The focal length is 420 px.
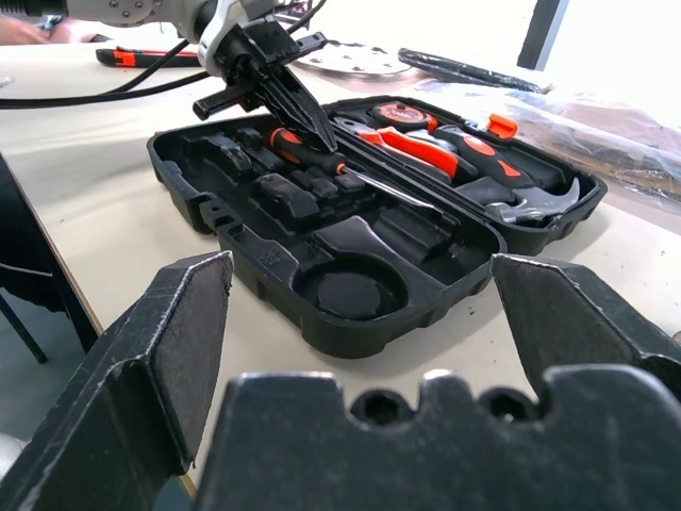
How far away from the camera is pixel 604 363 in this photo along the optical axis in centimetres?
6.4

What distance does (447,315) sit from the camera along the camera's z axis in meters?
0.236

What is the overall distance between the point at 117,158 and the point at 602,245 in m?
0.394

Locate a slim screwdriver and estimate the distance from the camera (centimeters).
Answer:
(324, 161), 31.2 centimeters

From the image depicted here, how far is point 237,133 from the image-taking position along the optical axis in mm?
335

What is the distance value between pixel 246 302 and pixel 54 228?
14.1 centimetres

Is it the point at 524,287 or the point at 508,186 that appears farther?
the point at 508,186

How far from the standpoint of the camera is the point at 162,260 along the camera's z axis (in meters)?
0.251

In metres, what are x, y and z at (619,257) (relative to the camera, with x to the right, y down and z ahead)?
(0.209, 0.003, 0.304)

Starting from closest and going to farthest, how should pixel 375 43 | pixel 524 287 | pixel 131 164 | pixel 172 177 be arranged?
pixel 524 287 < pixel 172 177 < pixel 131 164 < pixel 375 43

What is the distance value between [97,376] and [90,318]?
0.619ft

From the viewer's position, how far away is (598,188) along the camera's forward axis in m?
0.308

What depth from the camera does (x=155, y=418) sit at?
0.205 feet

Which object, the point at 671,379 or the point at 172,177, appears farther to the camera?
the point at 172,177

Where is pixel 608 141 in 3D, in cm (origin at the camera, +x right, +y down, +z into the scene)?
(26.4, -10.8, 40.1)

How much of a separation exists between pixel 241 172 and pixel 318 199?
0.063 meters

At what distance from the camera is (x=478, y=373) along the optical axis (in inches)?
8.02

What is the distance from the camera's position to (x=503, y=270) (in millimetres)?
99
